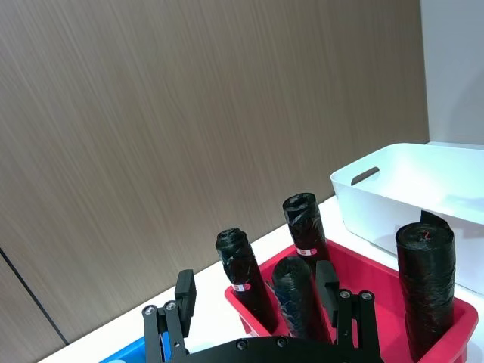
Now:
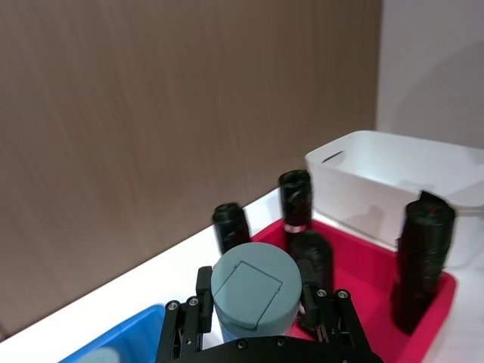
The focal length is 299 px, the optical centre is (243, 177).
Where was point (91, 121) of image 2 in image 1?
[123, 158]
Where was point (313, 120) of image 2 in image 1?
[347, 136]
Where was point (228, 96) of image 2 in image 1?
[249, 122]
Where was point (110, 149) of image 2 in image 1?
[141, 180]
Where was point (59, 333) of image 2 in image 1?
[102, 344]
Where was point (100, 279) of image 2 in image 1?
[140, 296]
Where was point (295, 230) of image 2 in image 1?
[306, 253]
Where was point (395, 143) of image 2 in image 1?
[434, 154]
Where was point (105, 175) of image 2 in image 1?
[138, 204]
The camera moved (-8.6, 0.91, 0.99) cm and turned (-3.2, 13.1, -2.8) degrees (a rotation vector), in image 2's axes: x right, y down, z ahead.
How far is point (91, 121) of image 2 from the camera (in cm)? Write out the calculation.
Match in image 1: (123, 158)
Lens distortion: small
Without the rotation = (123, 158) rotated by (3.2, -13.1, 2.8) degrees = (35, 129)
Disparity in x = 35 − 91 = -56 px
Pixels from centre = 35 − 243 = -208 px
Depth = (focal length × move right − pixels from centre × move ahead) / disparity = (299 × (-8.6) − (-208) × 0.99) / (-56) = (-2571.4 − (-205.92)) / (-56) = -2365.48 / (-56) = 42.2 cm
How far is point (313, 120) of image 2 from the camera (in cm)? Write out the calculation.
Match in image 1: (347, 136)
Lens distortion: small
Without the rotation = (347, 136) rotated by (3.2, -13.1, 2.8) degrees = (278, 125)
Disparity in x = 278 − 313 = -35 px
Pixels from centre = 278 − 243 = 35 px
Depth = (focal length × move right − pixels from centre × move ahead) / disparity = (299 × (-8.6) − 35 × 0.99) / (-35) = (-2571.4 − 34.65) / (-35) = -2606.05 / (-35) = 74.5 cm
